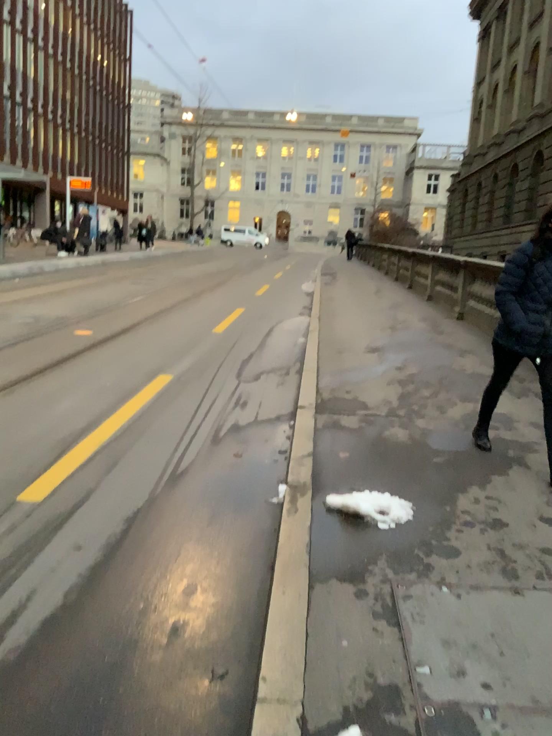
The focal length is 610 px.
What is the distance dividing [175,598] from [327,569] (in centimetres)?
67

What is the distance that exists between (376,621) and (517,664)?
50 cm

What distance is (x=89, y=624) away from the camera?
7.79 feet

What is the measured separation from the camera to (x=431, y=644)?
2219mm

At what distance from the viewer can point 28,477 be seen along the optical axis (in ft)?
12.2

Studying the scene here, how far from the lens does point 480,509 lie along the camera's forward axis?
333cm

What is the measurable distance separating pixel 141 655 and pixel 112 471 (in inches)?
69.9

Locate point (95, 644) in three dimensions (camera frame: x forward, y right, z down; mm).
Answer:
(2258, -664, 1048)

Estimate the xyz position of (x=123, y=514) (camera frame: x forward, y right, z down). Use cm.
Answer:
(327, -81, 83)

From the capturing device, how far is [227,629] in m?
2.37

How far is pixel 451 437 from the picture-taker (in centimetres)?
448

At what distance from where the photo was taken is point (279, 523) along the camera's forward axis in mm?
3209

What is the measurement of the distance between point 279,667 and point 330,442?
93.2 inches

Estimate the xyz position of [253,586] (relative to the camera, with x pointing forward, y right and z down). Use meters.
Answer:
(2.68, -0.10, 0.99)

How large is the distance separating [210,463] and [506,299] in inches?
85.2

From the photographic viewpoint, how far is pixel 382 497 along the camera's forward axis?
3.44 metres

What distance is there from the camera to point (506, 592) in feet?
8.36

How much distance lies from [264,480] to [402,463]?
0.90m
